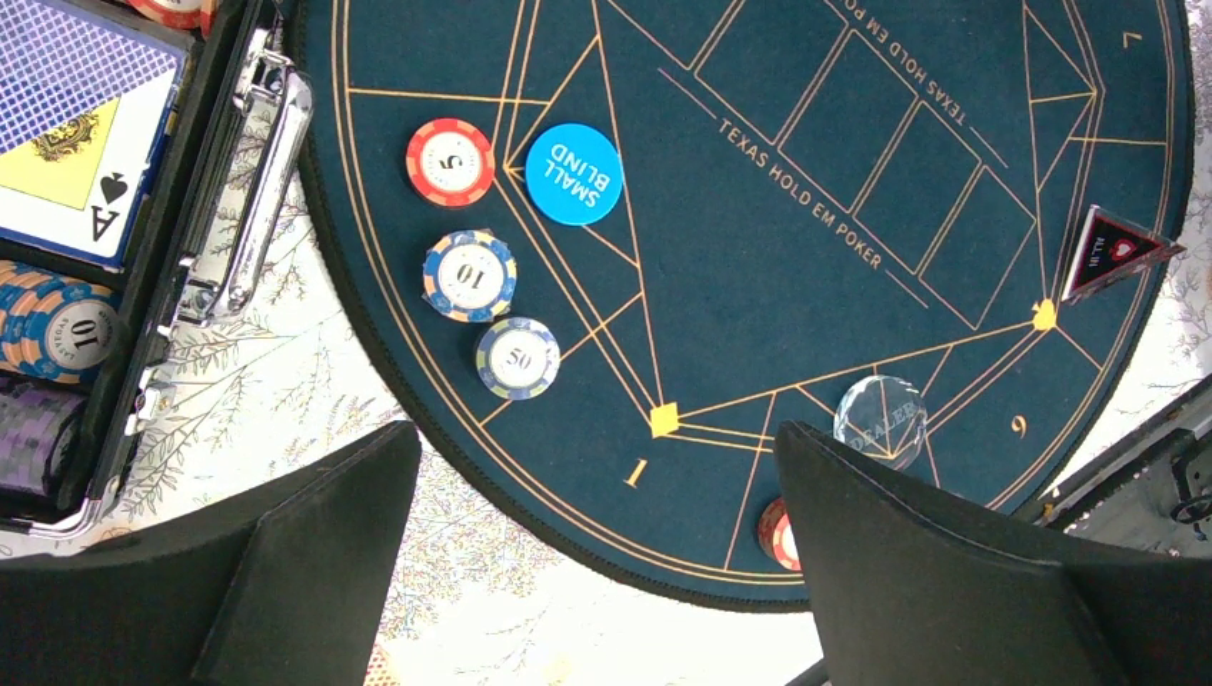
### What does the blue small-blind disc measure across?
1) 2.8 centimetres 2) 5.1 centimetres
2)

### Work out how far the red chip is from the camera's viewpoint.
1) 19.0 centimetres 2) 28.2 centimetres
2)

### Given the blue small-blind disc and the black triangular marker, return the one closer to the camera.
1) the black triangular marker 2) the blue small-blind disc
2)

